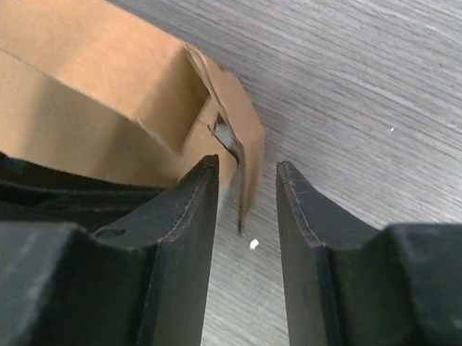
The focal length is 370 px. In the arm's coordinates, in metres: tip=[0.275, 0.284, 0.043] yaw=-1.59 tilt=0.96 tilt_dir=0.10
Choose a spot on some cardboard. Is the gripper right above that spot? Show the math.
Cardboard: pixel (131, 81)
Where the gripper would land: (249, 166)
Error right in the image ≈ -0.025 m
Error up in the image ≈ 0.027 m
Image right, in the arm's axes = (cos(yaw), sin(yaw)) = (cos(-1.59), sin(-1.59)) = (-0.019, -1.000)
Image up, in the arm's axes = (-sin(yaw), cos(yaw)) = (1.000, -0.019)
Move = error right * image right + error up * image up = -0.025 * (-0.019, -1.000) + 0.027 * (1.000, -0.019) = (0.027, 0.024) m
Goal = tip + move = (0.275, 0.284) + (0.027, 0.024) = (0.302, 0.308) m
Length of the move = sqrt(0.027^2 + 0.024^2) = 0.036 m
Lined up (within 0.02 m)? 0.036 >= 0.02, so no
